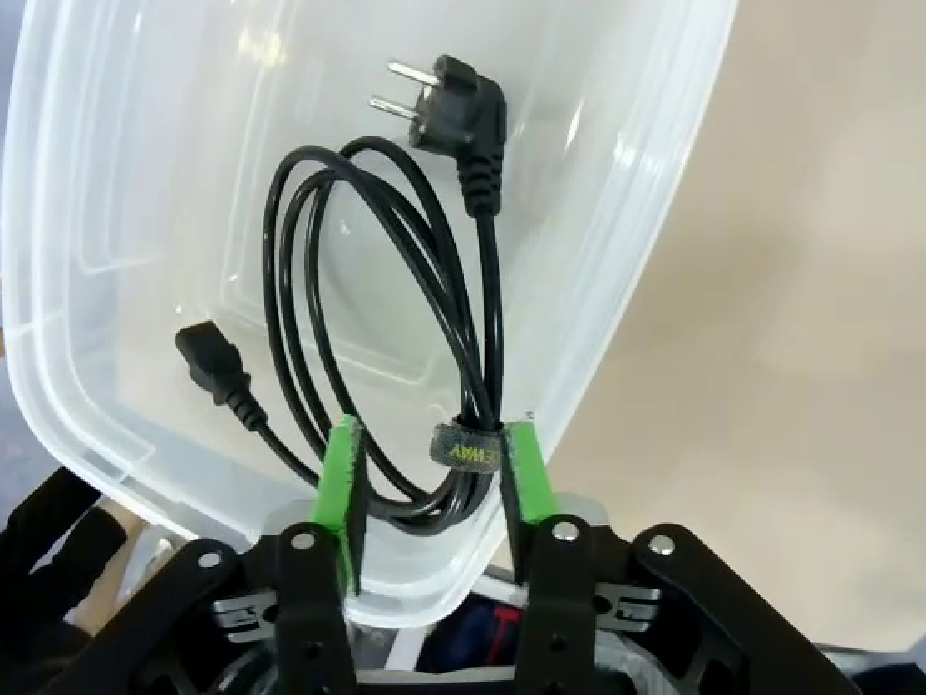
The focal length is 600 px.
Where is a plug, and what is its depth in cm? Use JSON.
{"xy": [458, 117], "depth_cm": 19.7}
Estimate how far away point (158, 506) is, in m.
0.216
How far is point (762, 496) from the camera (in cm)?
27.9
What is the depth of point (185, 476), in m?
0.233
